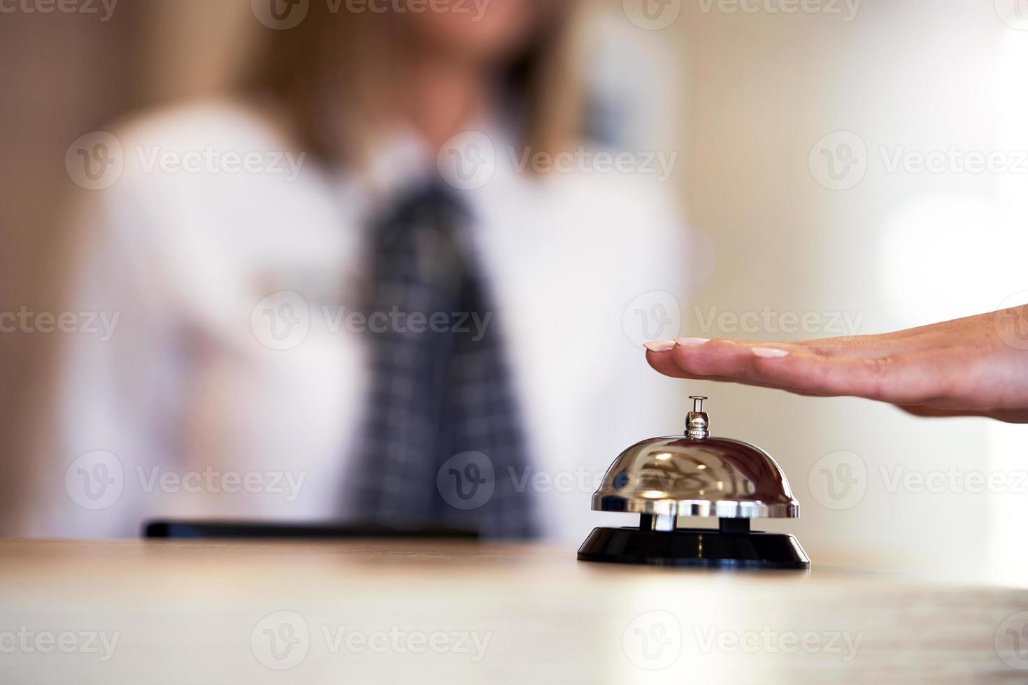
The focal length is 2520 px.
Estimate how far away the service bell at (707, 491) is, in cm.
88.5
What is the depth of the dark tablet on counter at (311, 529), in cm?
141.6
